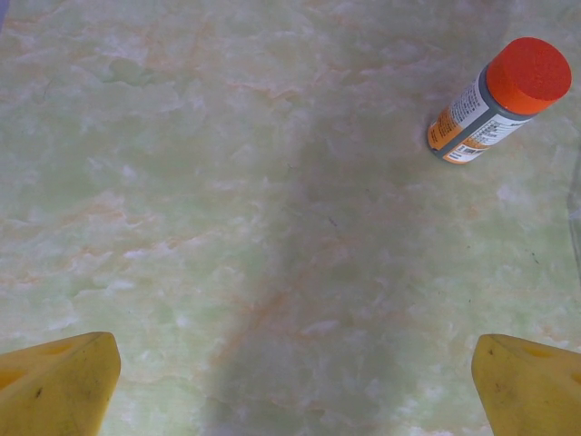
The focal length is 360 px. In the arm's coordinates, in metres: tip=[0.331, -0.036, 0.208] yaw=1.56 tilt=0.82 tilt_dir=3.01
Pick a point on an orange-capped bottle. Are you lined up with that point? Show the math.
Orange-capped bottle: pixel (499, 104)
Where the gripper would land if lowered vertically: (264, 328)
Error right in the image ≈ 0.159 m
Error up in the image ≈ 0.155 m
Image right, in the arm's axes = (cos(yaw), sin(yaw)) = (cos(1.56), sin(1.56)) = (0.011, 1.000)
Image up, in the arm's axes = (-sin(yaw), cos(yaw)) = (-1.000, 0.011)
Move = error right · image right + error up · image up = 0.159 · (0.011, 1.000) + 0.155 · (-1.000, 0.011) = (-0.153, 0.161) m
Target = tip + move = (0.331, -0.036) + (-0.153, 0.161) = (0.178, 0.125) m
Distance to move = √((-0.153)² + 0.161²) = 0.222 m
Lined up (within 0.02 m)? 0.222 ≥ 0.02, so no
